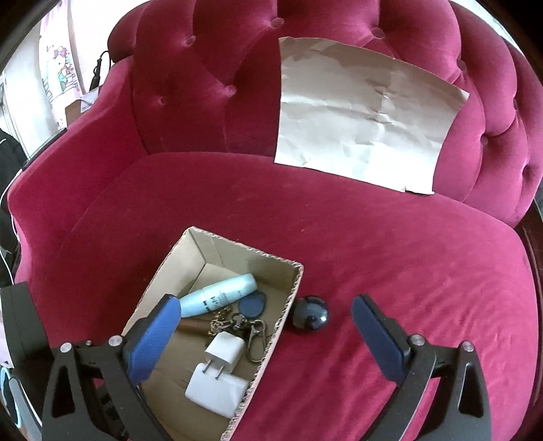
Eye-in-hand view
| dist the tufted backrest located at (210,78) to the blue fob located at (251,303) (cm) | 40.7 |
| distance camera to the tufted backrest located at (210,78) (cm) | 31.5 |
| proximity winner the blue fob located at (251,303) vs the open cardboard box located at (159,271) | open cardboard box |
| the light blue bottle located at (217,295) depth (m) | 0.196 |
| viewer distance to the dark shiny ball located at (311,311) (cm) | 17.5 |
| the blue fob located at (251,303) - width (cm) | 3.3 |
